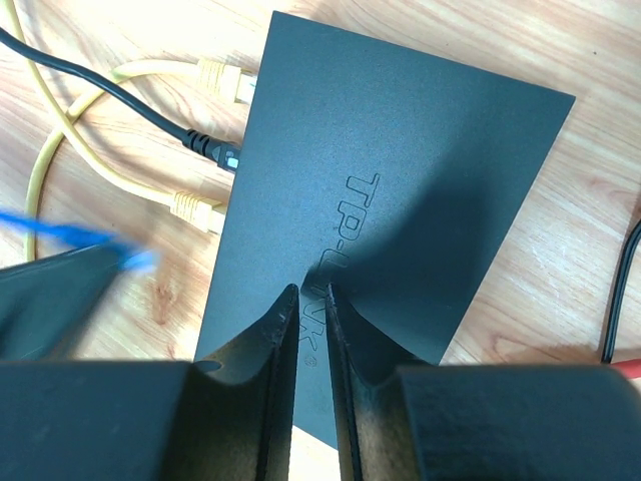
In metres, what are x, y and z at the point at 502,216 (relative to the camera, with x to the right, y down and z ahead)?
(0.059, -0.007, 0.122)

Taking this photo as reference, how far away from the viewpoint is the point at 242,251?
0.156 meters

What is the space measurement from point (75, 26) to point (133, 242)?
0.112 meters

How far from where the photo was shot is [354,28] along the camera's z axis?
145 mm

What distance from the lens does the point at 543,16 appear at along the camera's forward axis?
12.3 centimetres

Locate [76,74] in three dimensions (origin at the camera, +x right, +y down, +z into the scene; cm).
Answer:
(-11.2, -7.6, 17.8)

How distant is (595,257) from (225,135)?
0.155 metres

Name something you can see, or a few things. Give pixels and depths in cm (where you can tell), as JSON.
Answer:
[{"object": "flat matte-black rectangular switch", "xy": [401, 199], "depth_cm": 13.0}, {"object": "thin black cable", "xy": [149, 112]}]

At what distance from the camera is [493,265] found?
14.8 cm

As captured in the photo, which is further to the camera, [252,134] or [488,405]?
[252,134]

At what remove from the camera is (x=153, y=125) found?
18.9 cm

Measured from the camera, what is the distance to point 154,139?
191 millimetres

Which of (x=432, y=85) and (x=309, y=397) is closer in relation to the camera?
(x=432, y=85)

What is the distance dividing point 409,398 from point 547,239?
130 mm

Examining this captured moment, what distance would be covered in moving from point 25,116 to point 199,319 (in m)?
0.154

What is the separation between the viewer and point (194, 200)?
0.174 metres

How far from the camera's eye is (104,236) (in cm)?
22.2
